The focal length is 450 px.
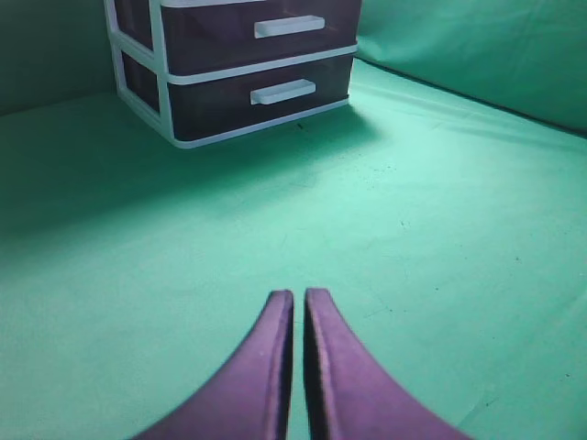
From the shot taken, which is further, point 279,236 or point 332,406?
point 279,236

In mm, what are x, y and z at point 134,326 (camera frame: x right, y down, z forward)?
(-133, 102, 380)

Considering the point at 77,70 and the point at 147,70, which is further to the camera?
the point at 77,70

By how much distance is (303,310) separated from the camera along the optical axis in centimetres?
10.4

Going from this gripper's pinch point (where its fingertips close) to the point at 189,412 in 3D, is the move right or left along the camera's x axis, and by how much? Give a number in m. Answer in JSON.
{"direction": "left", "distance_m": 0.018}

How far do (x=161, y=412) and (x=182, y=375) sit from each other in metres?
0.031

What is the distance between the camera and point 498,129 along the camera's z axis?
2.477 feet

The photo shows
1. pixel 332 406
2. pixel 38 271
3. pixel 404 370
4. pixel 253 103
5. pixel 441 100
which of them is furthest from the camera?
pixel 441 100

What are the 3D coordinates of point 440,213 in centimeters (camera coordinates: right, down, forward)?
(17.7, 1.0, 54.4)

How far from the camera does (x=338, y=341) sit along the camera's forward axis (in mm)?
89

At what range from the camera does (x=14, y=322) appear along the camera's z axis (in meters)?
0.373

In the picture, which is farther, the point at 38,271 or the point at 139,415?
the point at 38,271

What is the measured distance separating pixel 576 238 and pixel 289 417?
395 mm

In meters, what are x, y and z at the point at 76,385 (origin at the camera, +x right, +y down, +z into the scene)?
(-0.159, 0.132, 0.333)

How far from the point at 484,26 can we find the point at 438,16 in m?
0.093

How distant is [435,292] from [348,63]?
453mm

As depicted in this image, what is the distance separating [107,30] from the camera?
0.707 m

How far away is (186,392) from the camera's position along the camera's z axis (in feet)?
1.096

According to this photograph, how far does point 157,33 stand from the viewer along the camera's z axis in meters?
0.556

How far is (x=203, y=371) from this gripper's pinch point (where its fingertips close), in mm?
258

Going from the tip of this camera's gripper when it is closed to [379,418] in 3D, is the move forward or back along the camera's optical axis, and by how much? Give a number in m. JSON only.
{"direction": "back", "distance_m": 0.055}

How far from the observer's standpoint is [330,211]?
531 mm

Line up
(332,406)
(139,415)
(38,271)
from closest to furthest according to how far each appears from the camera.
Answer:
(332,406) → (139,415) → (38,271)

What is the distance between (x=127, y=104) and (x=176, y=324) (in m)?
0.465

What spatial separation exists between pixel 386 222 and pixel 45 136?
18.64 inches

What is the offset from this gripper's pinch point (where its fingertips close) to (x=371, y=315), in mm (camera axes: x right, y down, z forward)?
(67, 64, 284)

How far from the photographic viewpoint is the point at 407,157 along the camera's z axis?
656mm
